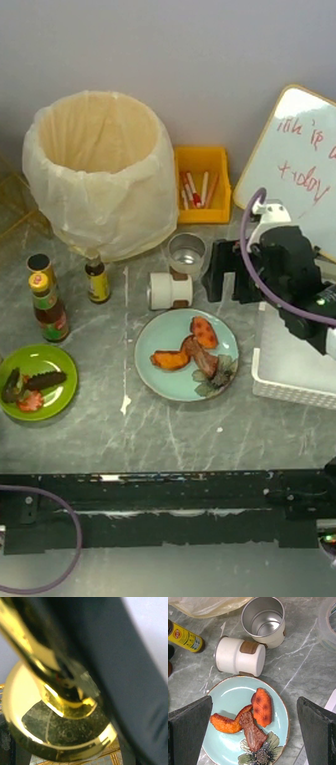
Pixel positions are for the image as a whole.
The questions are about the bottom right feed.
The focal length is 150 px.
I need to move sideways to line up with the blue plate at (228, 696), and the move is 2.6 inches to the left.
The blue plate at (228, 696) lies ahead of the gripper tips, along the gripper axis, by 4.2 inches.
